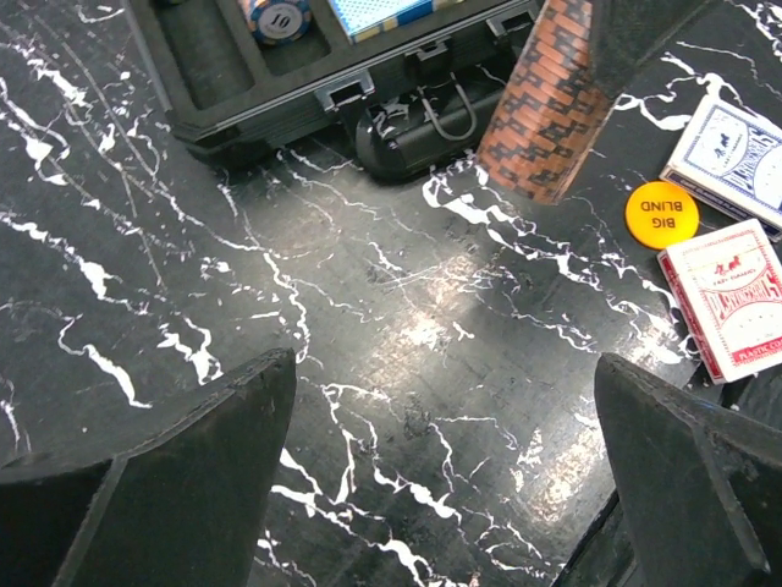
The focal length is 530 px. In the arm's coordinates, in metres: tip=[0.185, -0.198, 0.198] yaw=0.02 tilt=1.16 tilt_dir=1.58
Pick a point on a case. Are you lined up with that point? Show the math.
Case: at (249, 97)
Spot straight below the gripper: (441, 410)
Gap right in the picture ≈ -0.118 m
Gap up in the picture ≈ 0.183 m
Picture right, in the arm's axes = (cos(yaw), sin(yaw)) = (cos(0.02), sin(0.02)) = (1.000, 0.020)
Picture up, in the arm's axes = (-sin(yaw), cos(yaw)) = (-0.020, 1.000)
Move = gap right × picture right + gap up × picture up = -0.118 × (1.000, 0.020) + 0.183 × (-0.020, 1.000) = (-0.122, 0.181) m
Target = tip + move = (0.185, -0.198) + (-0.122, 0.181) = (0.063, -0.017) m
Length of the move = √((-0.122)² + 0.181²) = 0.218 m
Lined up (within 0.02 m)? 0.218 ≥ 0.02, so no
